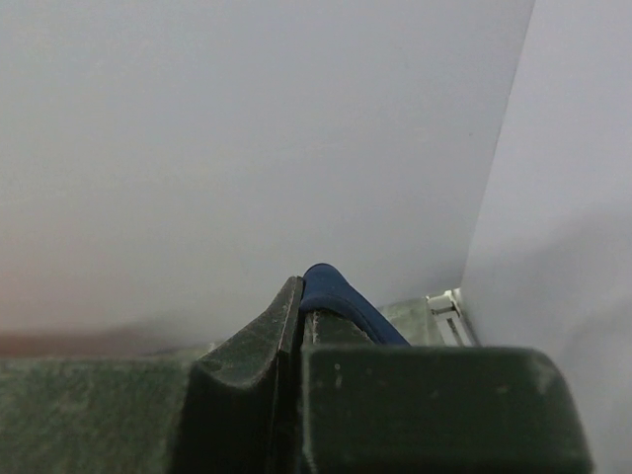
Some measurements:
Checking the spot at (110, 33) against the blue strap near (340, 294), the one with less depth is the blue strap near (340, 294).
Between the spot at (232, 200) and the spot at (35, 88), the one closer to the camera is the spot at (35, 88).
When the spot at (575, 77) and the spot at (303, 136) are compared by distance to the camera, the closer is the spot at (575, 77).
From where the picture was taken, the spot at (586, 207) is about 348 mm away.
